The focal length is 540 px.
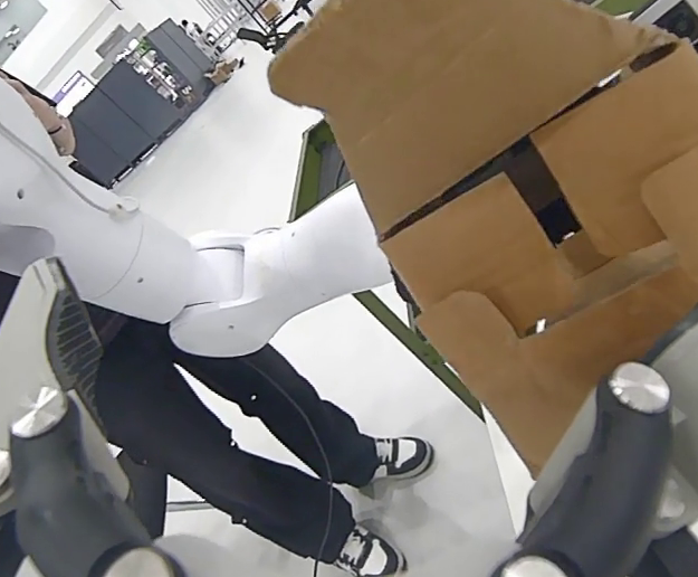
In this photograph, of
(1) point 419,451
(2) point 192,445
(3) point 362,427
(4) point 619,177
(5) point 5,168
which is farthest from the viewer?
(3) point 362,427

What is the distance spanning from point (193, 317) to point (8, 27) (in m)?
6.67

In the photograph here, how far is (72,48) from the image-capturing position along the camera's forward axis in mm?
5544

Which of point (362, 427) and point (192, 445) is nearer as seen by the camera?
point (192, 445)

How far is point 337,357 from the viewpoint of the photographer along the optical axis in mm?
1967

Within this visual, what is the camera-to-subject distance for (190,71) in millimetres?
5015

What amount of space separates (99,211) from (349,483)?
115.9 cm

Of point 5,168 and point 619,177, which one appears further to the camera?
point 5,168

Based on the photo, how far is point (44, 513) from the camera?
71 millimetres

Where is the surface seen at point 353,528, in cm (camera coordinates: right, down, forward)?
(-0.2, 55.6, 129.8)

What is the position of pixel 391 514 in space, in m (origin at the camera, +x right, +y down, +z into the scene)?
(0.092, 0.566, 1.396)

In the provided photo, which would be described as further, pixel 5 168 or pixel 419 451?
pixel 419 451

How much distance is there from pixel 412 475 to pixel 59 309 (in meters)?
1.40

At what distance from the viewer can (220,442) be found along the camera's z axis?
1.05 metres

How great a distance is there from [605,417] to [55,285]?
0.10 meters

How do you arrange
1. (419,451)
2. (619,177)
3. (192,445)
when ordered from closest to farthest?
(619,177) → (192,445) → (419,451)

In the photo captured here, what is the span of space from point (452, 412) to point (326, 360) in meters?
0.66

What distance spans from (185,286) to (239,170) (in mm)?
3789

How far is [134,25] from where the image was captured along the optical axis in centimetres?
574.7

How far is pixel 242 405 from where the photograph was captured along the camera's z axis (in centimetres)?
113.8

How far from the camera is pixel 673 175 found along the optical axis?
0.12m

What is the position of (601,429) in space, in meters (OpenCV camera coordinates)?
(0.035, 0.020, 0.077)

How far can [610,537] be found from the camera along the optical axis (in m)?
0.07
